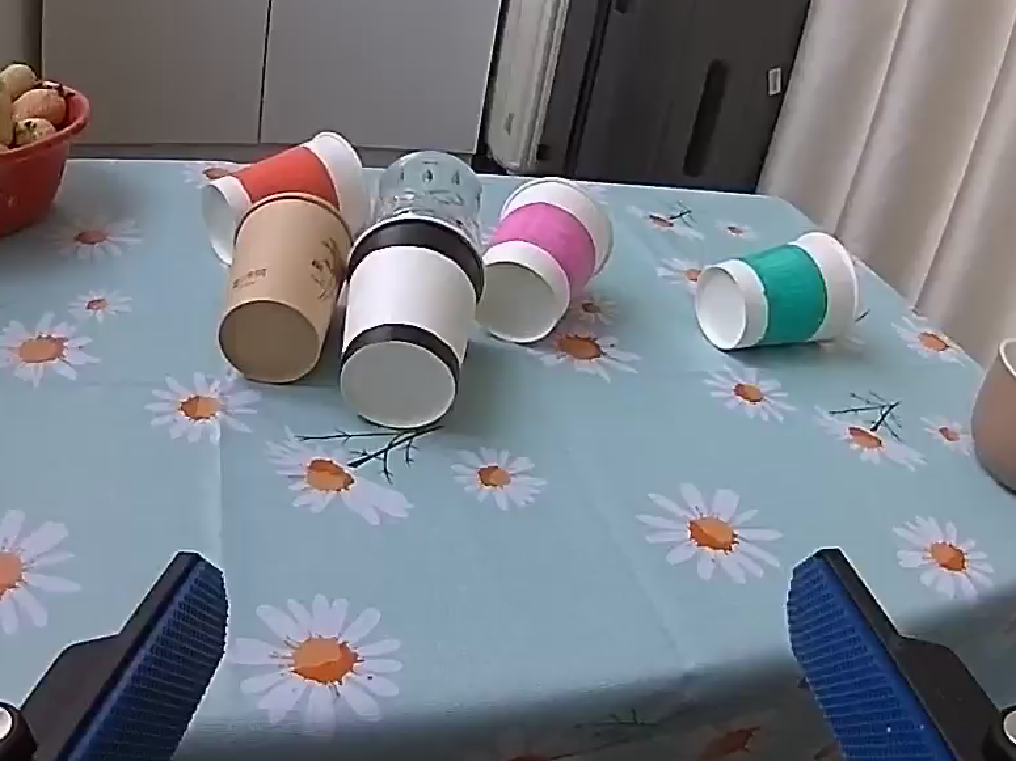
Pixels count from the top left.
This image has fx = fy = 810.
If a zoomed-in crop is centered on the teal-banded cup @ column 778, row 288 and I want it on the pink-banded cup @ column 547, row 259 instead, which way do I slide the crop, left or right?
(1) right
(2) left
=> (2)
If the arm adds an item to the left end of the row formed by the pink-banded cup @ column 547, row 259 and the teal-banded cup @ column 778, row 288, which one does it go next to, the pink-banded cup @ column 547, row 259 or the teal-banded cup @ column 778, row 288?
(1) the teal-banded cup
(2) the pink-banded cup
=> (2)
